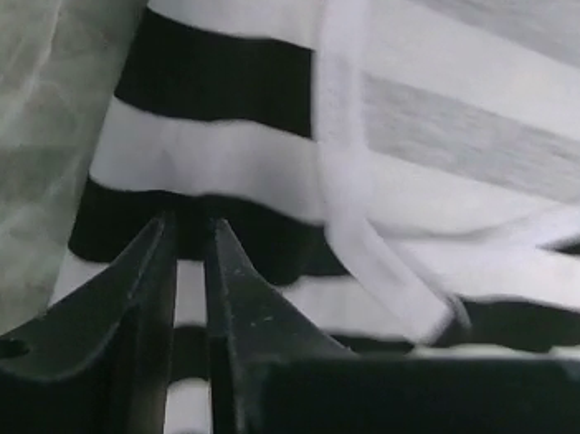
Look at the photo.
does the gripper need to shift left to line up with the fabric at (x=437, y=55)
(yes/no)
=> no
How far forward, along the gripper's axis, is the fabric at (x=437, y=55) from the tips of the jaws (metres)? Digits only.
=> 0.043
